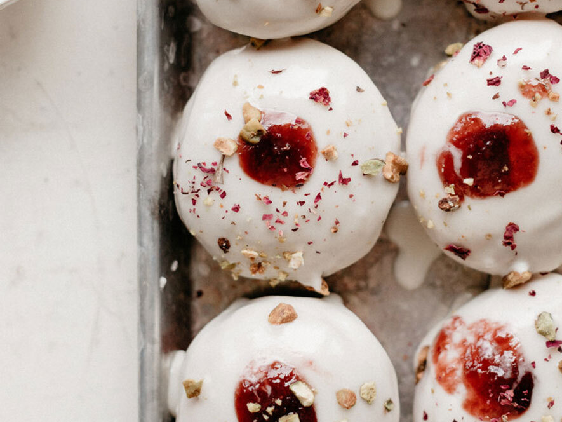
The estimated width of the red jam center seen at <483, 368> is 3.8 centimetres.
